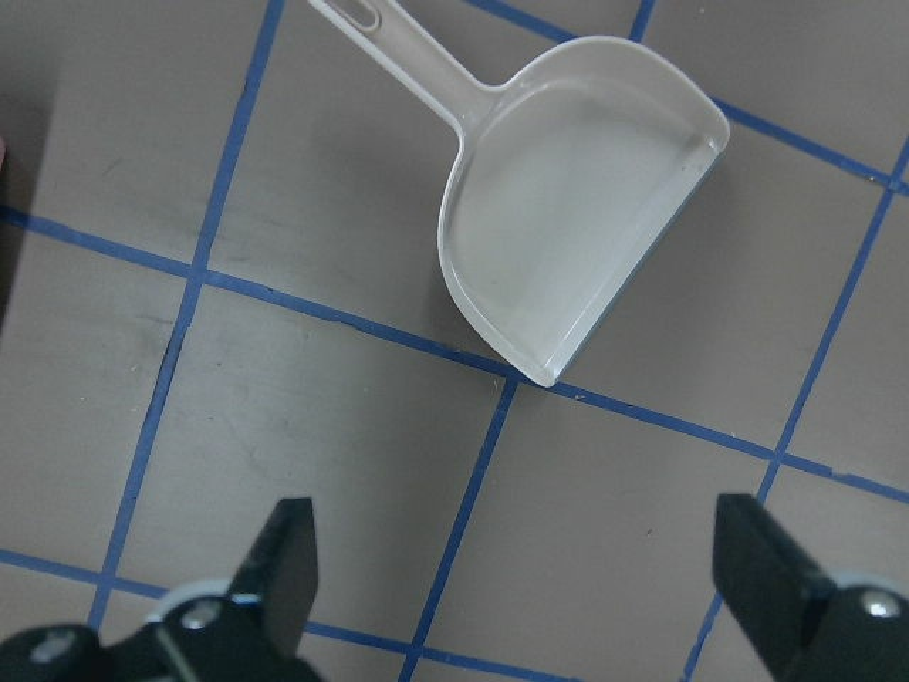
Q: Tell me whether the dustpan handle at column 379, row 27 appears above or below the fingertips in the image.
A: above
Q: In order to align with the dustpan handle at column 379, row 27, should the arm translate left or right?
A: left
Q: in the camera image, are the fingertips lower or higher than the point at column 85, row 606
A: higher
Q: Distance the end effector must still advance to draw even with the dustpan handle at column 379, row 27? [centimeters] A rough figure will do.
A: 29 centimeters
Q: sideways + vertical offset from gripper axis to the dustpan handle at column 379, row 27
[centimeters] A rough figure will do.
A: 7 centimeters to the left, 18 centimeters up
